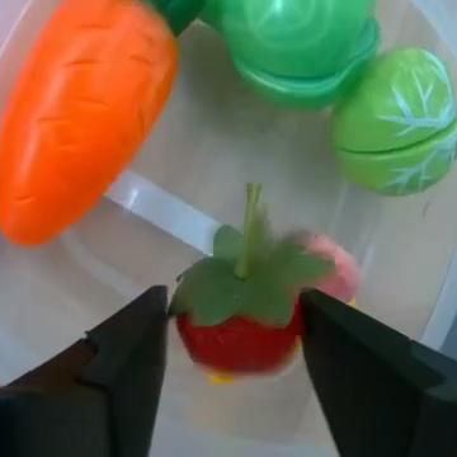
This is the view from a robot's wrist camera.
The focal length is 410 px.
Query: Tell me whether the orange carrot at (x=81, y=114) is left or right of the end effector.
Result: left
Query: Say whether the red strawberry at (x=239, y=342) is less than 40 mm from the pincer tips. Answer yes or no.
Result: yes
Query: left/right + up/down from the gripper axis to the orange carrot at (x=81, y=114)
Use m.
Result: Left by 0.038 m; up by 0.048 m.
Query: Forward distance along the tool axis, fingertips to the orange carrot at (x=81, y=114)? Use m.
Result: About 0.006 m.
